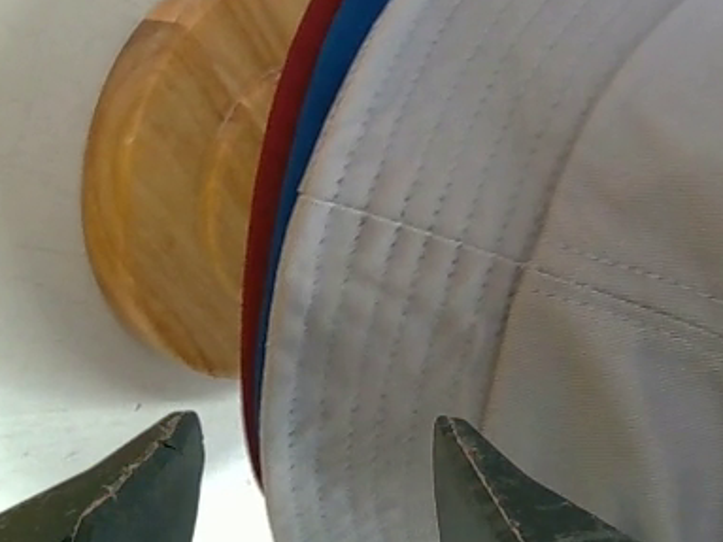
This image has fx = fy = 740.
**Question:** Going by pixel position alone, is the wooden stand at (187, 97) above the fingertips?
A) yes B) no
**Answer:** A) yes

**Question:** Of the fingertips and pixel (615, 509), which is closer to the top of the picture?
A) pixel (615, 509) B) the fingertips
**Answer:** B) the fingertips

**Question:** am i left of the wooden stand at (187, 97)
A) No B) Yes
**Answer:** A) No

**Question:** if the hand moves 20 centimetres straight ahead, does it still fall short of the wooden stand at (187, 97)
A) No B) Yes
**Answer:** A) No

